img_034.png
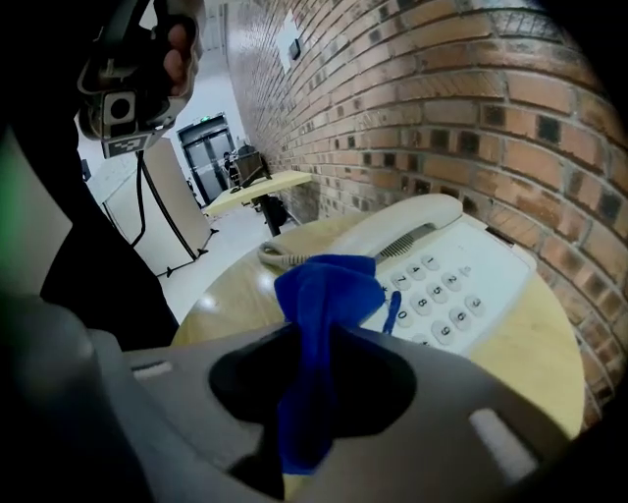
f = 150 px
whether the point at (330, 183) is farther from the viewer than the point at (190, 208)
No

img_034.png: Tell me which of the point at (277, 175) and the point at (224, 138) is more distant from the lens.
The point at (224, 138)

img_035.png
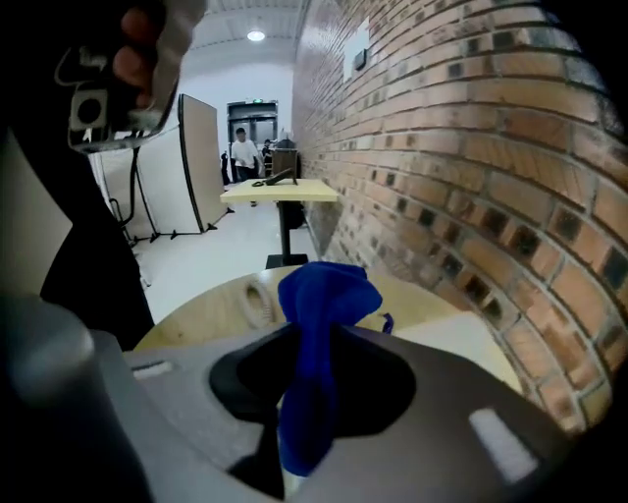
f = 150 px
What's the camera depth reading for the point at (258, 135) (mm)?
4060 mm

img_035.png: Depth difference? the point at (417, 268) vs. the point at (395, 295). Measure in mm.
114 mm

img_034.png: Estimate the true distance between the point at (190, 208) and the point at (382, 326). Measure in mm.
2899 mm

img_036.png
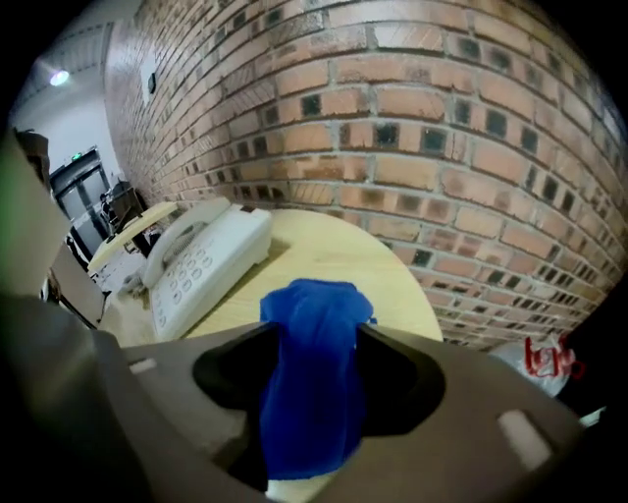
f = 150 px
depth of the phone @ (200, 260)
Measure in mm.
164 mm

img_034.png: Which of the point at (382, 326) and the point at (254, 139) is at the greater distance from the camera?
The point at (254, 139)

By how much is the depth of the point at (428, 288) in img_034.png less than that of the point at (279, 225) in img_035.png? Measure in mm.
2006 mm

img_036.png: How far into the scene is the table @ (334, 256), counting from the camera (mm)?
223 mm

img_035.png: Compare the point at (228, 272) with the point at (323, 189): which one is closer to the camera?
The point at (323, 189)

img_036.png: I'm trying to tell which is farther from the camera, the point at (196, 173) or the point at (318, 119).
The point at (196, 173)

